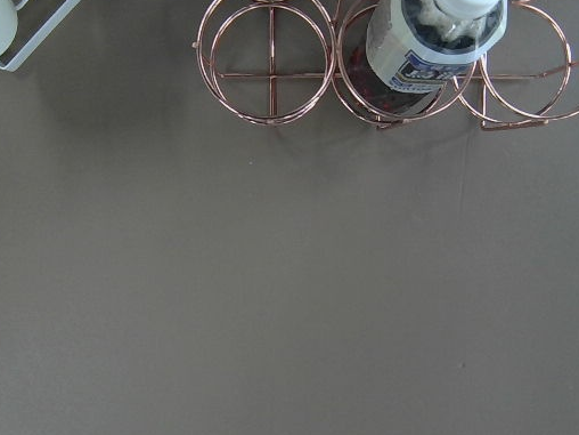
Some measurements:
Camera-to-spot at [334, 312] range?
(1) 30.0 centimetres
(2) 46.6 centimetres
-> (2) 46.6 centimetres
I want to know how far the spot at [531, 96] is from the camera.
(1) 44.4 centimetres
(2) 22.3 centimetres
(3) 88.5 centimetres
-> (1) 44.4 centimetres
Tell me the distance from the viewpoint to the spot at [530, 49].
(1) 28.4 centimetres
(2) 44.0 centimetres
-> (2) 44.0 centimetres
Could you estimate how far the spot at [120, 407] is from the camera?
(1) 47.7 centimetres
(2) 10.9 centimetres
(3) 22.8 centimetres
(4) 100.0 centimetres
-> (1) 47.7 centimetres
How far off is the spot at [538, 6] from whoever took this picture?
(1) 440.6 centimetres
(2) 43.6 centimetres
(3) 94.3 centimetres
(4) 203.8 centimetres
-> (2) 43.6 centimetres
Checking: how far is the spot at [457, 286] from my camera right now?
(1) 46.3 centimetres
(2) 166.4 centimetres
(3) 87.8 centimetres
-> (1) 46.3 centimetres
